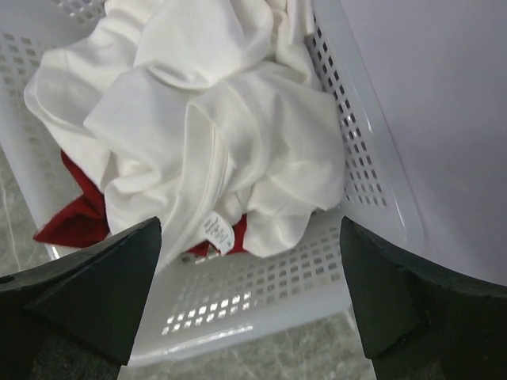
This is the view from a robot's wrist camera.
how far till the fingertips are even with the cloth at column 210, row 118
roughly 72mm

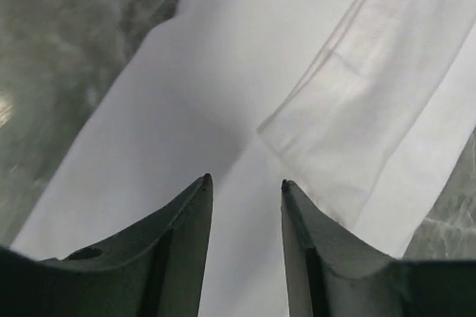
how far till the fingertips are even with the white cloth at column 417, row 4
roughly 110mm

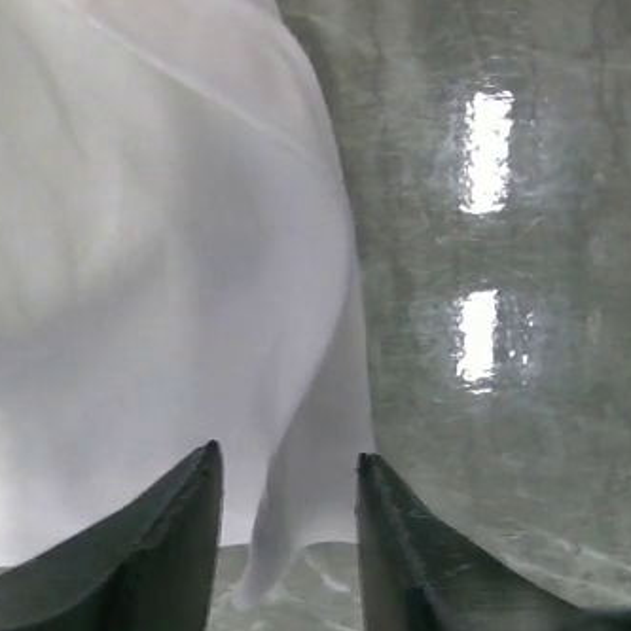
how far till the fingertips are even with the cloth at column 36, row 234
roughly 28mm

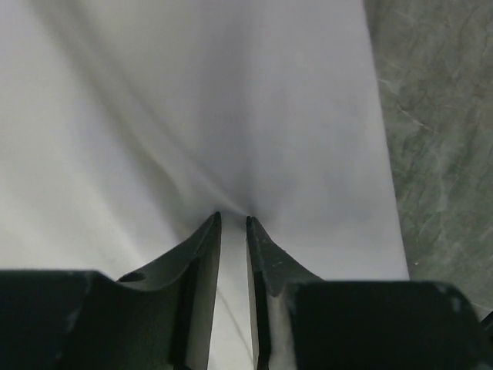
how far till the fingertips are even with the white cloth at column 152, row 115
roughly 21mm

